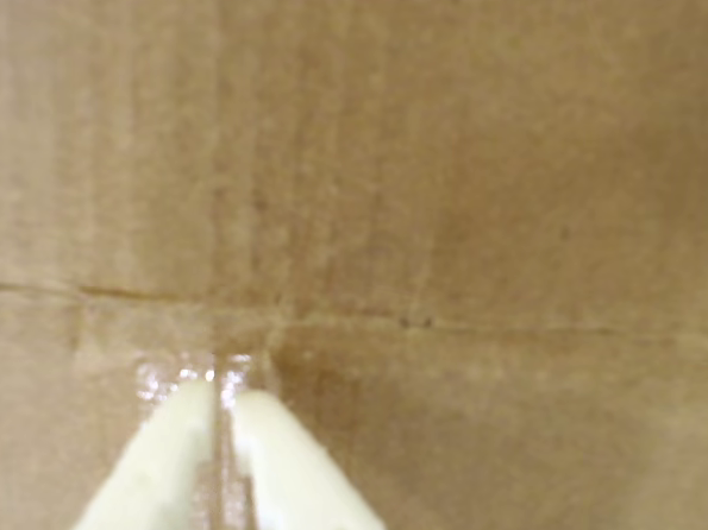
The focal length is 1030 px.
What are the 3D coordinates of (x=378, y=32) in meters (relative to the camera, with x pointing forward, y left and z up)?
(0.102, -0.002, 0.023)

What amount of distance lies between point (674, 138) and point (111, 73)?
2.29 inches

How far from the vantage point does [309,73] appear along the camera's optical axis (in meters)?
0.103

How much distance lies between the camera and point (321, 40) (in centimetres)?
10.2

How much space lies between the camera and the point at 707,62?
0.346ft

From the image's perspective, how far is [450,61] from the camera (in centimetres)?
10.4

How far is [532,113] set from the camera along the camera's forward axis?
0.349 feet

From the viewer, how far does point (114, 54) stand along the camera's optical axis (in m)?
0.101

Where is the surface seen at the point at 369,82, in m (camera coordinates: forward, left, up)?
(0.104, -0.002, 0.019)

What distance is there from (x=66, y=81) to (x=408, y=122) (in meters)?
0.035

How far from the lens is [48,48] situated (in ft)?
0.331

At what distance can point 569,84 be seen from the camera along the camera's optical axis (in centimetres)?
10.5

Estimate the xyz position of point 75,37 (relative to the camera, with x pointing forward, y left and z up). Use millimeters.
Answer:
(101, 27, 22)

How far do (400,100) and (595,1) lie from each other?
0.022 metres

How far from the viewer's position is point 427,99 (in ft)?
0.345
